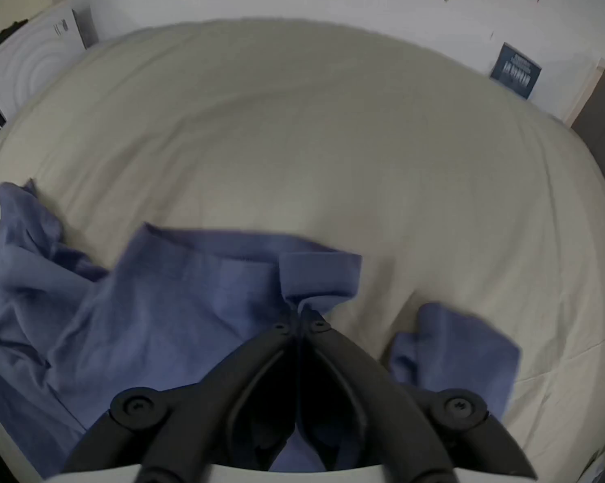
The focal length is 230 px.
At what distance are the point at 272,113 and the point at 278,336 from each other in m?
0.196

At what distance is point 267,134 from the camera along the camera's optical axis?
7.22 inches

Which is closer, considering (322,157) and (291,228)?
(291,228)

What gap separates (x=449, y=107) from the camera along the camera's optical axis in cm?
23.5

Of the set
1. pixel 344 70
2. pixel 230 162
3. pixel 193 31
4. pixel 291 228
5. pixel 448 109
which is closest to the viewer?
pixel 291 228

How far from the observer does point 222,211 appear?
153 millimetres

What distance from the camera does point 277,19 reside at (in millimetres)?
420

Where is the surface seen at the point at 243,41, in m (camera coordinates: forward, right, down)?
(0.310, -0.111, -0.370)

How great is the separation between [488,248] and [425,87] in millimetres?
259

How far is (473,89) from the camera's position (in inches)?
11.49

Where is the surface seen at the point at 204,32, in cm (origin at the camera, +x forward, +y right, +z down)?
(35.9, -23.5, -48.9)

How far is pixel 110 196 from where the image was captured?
152mm

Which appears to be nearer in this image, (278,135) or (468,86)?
(278,135)

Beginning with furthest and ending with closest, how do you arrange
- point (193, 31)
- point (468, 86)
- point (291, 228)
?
point (193, 31) → point (468, 86) → point (291, 228)

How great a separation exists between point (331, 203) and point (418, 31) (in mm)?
719

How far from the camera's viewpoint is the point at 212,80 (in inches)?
9.05

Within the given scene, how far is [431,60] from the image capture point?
1.124 feet

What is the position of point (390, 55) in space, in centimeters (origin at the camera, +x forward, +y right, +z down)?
(31.3, 16.8, -33.9)

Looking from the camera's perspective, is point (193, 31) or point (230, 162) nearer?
point (230, 162)

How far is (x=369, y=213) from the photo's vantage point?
0.507 ft

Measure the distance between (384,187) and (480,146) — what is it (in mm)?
165

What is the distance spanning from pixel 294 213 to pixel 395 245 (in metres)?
0.071

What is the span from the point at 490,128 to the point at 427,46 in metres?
0.502
